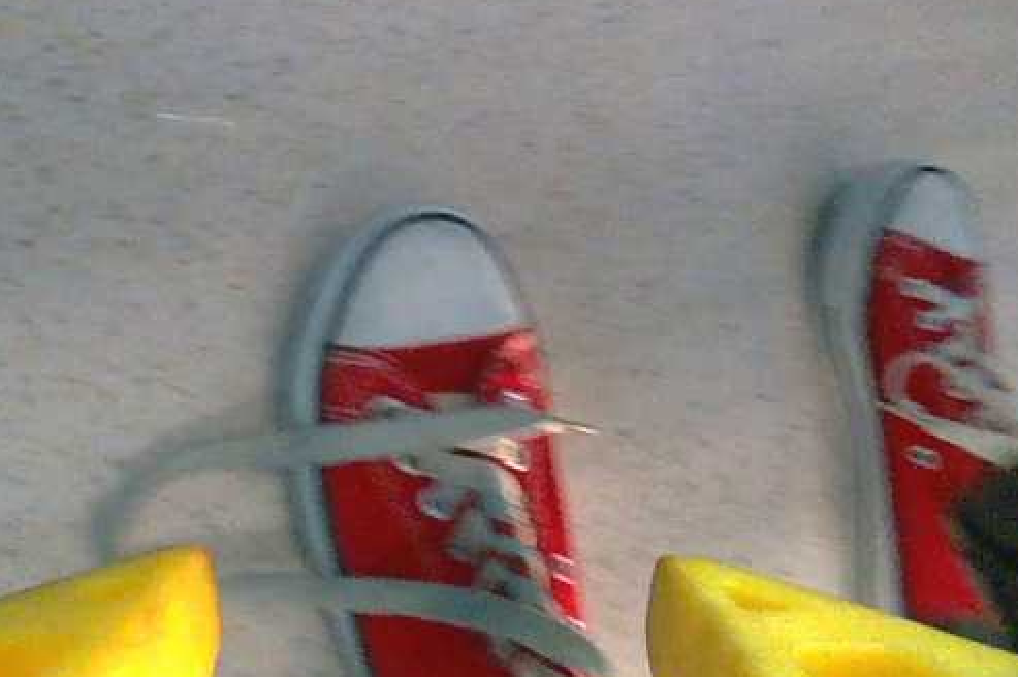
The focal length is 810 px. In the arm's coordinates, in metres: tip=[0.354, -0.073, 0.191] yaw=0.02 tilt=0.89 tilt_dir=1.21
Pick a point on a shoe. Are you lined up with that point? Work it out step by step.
Shoe: pixel (938, 422)
Going straight down, the gripper lands at: (195, 588)
Error right in the image ≈ 0.282 m
Error up in the image ≈ 0.064 m
Image right, in the arm's axes = (cos(yaw), sin(yaw)) = (cos(0.02), sin(0.02)) = (1.000, 0.020)
Image up, in the arm's axes = (-sin(yaw), cos(yaw)) = (-0.020, 1.000)
Move = error right * image right + error up * image up = 0.282 * (1.000, 0.020) + 0.064 * (-0.020, 1.000) = (0.281, 0.070) m
Target = tip + move = (0.354, -0.073) + (0.281, 0.070) = (0.635, -0.003) m
Distance to move = sqrt(0.281^2 + 0.070^2) = 0.290 m
Lined up (within 0.02 m)? 0.290 >= 0.02, so no
